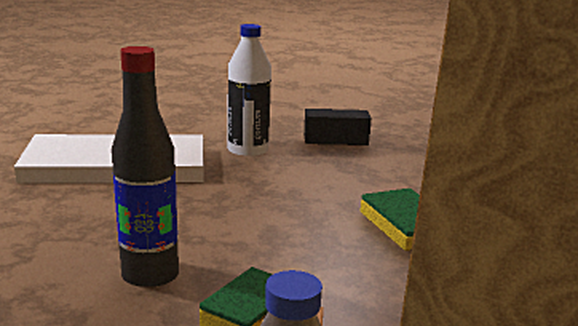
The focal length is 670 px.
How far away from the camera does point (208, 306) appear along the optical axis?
1.969 ft

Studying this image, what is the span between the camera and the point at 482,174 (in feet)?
1.079

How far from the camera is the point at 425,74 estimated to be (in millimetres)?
1567

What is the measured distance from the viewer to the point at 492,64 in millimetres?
313

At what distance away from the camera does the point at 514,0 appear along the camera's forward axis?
0.301m

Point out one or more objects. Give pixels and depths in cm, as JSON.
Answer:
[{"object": "bottle", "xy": [249, 95], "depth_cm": 100.1}]

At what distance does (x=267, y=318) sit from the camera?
359mm
